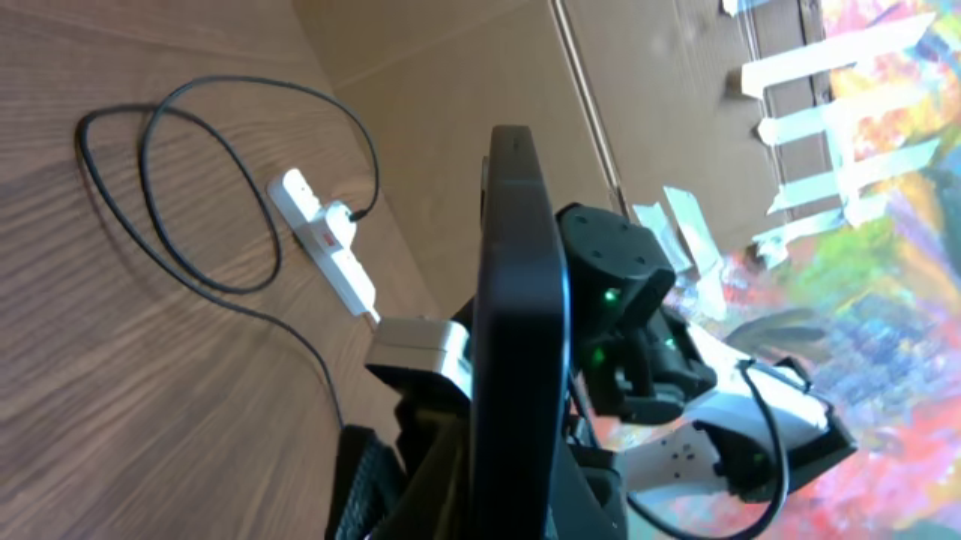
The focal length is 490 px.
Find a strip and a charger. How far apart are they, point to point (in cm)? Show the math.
Strip: at (838, 51), depth ~ 88.4 cm
Charger: at (322, 225), depth ~ 58.0 cm
Offset across the image ~ 91.3 cm
Depth offset = 88.4 - 58.0 = 30.4 cm
Distance = sqrt(offset across the image**2 + depth offset**2) = sqrt(91.3**2 + 30.4**2) = 96.2 cm
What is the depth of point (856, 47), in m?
0.881
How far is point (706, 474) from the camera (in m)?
0.468
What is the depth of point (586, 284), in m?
0.243
